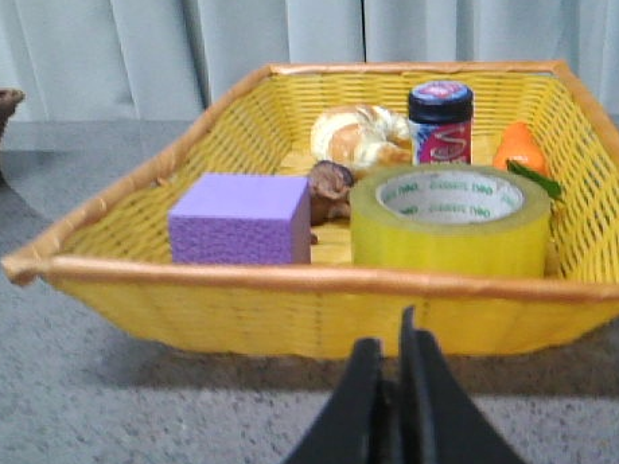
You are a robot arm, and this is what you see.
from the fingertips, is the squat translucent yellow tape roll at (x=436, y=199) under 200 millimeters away nope
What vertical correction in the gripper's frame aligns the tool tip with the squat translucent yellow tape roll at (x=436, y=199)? down: 70 millimeters
